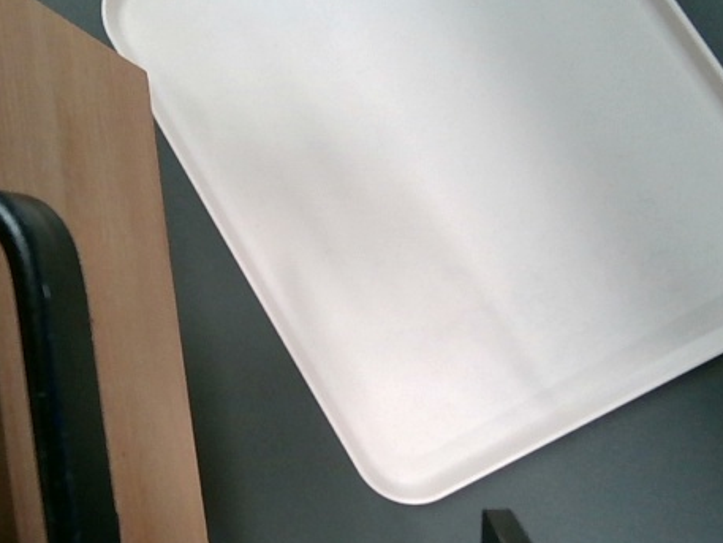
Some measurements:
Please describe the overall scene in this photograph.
A white tray with rounded corners and a raised rim lies at an angle on a dark grey surface, and it appears to be empty. On the left is a light brown, wood-like panel with a curved black object in front of it. A small dark object is also partly visible at the bottom edge.
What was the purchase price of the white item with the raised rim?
Its purchase price cannot be determined from the photograph.
In this picture, how far from the camera is point (x=108, y=225)? Round it.
20 cm.
Judging by depth only, is the point at (x=59, y=390) nearer to the viewer than point (x=453, y=68)?
Yes.
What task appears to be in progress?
No specific task can be determined, as nothing is visibly being grasped or moved.
Are the camera and point (x=174, y=537) separated by more than 8 cm?
Yes.
